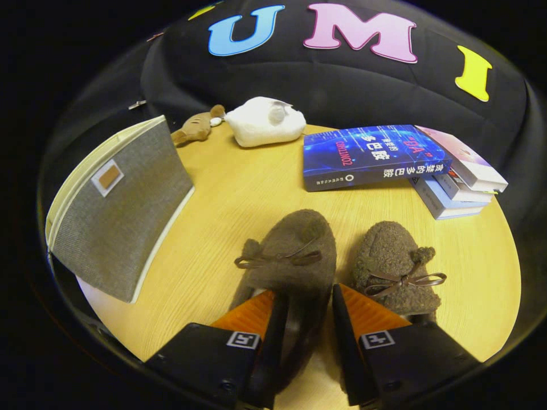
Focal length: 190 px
Is the distance from the camera to the point at (198, 167) greater than the distance to the point at (292, 206)? (Y/N) Y
Is the distance from the camera to the point at (391, 238) greater than the distance to the point at (248, 312)? (Y/N) Y
Is the distance from the camera to the point at (437, 315) greater than the distance to the point at (224, 230)? (Y/N) N
what is distance between the point at (248, 312) and the point at (198, 167)
Report lengths in cm. Roughly is fine. 40 cm
